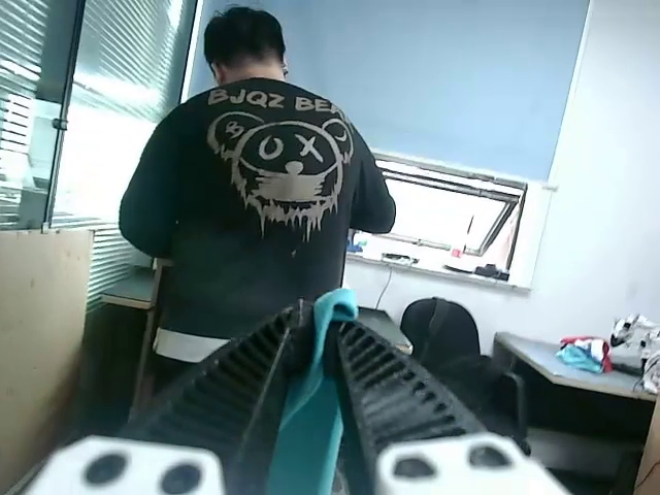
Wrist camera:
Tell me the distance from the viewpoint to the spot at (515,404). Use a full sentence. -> Along the camera's viewing axis, the spot at (515,404) is 200 centimeters out.
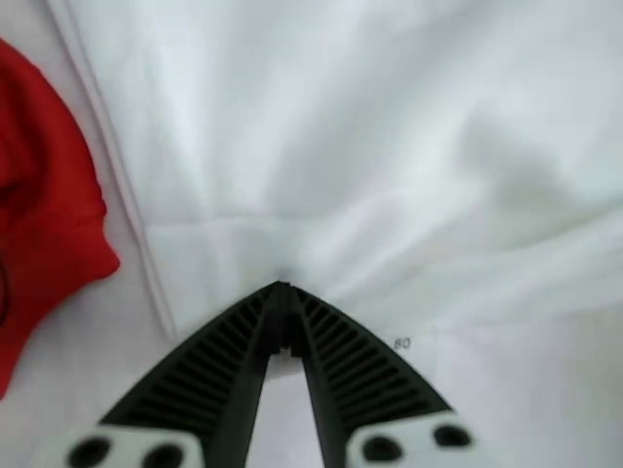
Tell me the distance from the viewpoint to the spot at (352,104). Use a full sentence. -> Along the camera's viewing axis, the spot at (352,104) is 11 centimeters out.
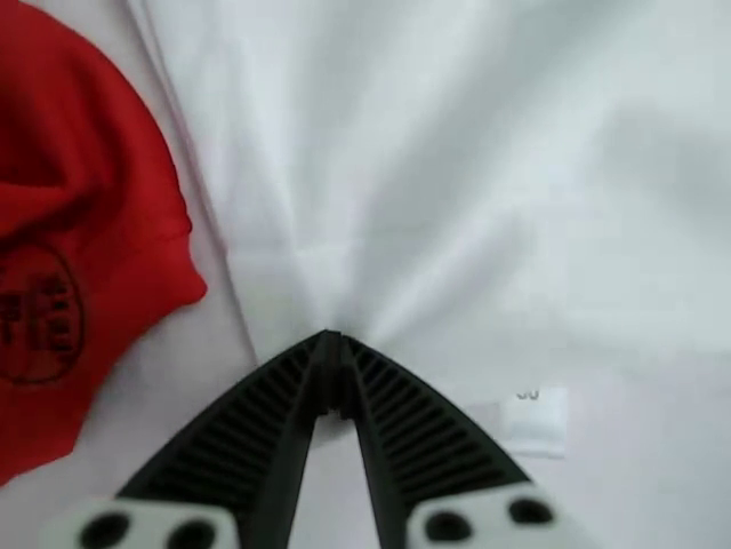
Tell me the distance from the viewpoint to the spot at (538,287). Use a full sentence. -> Along the camera's viewing axis, the spot at (538,287) is 12 centimeters out.
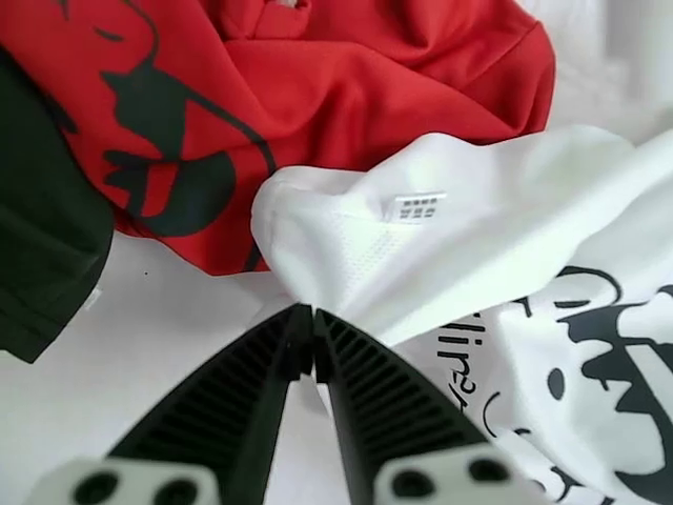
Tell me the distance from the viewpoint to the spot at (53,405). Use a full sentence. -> Along the camera's viewing axis, the spot at (53,405) is 24 centimeters out.
